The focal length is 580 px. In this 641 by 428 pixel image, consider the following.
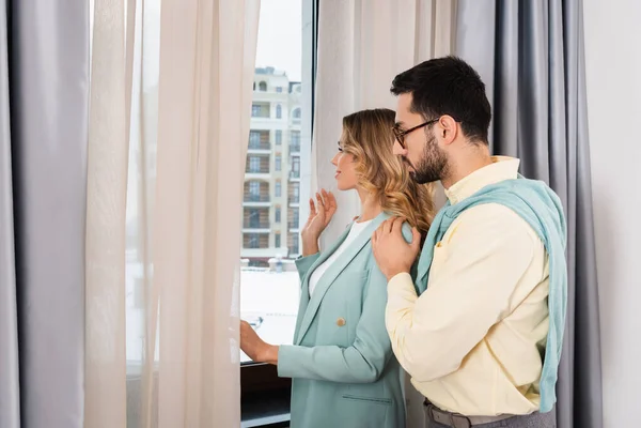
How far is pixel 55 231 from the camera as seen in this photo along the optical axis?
1092 mm

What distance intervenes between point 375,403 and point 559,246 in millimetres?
554

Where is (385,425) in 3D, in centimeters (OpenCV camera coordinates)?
(15, 49, 134)

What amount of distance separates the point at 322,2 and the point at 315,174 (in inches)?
18.9

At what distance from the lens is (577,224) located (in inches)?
69.8

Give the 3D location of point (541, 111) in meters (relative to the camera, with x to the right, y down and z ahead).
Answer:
(0.65, -0.30, 1.71)

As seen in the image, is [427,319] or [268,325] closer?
[427,319]

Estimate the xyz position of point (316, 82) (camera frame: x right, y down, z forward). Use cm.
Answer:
(-1, -36, 161)

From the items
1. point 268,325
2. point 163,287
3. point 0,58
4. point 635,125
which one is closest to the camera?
point 0,58

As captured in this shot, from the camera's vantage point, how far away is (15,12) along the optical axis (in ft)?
3.52

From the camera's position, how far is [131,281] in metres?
1.25

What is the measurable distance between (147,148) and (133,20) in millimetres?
271

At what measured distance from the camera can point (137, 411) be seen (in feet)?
4.15

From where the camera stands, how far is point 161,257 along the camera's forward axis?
1.25m

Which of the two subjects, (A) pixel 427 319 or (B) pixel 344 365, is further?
(B) pixel 344 365

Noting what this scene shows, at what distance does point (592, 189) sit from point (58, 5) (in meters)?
1.52

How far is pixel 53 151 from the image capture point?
1.09 meters

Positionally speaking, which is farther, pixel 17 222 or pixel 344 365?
pixel 344 365

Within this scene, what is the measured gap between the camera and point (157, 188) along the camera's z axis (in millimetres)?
1255

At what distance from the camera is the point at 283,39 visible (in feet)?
6.24

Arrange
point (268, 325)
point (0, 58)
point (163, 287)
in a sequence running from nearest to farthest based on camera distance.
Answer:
point (0, 58) → point (163, 287) → point (268, 325)

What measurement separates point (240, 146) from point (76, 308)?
0.49 m

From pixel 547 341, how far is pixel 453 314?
23 cm
